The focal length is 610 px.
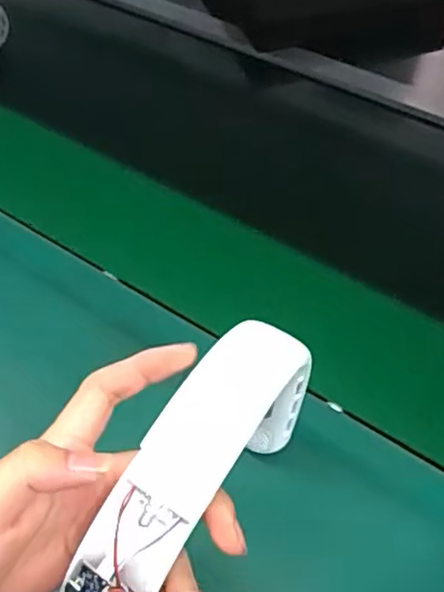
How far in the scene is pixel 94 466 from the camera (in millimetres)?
257

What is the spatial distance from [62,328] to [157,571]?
328mm

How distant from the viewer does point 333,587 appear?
43.8 cm

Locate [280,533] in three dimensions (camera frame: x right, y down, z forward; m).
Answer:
(0.042, 0.180, 0.461)

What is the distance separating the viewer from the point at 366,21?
0.907 metres

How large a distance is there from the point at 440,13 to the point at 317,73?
19.2 cm

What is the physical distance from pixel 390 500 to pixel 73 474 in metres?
0.295

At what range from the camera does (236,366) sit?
31.8 cm

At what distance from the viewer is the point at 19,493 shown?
0.816 ft

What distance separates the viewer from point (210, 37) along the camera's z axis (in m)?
0.893

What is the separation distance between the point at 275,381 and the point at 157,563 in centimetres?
10.7

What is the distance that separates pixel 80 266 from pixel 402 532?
368mm

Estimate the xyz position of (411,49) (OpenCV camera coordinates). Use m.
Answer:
(0.269, -0.354, 0.923)

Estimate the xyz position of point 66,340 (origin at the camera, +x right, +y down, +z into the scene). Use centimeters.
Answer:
(-14.8, 4.3, 56.0)

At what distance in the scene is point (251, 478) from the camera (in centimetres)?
48.1

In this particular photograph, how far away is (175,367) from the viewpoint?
1.011 feet

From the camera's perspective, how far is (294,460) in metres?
0.484
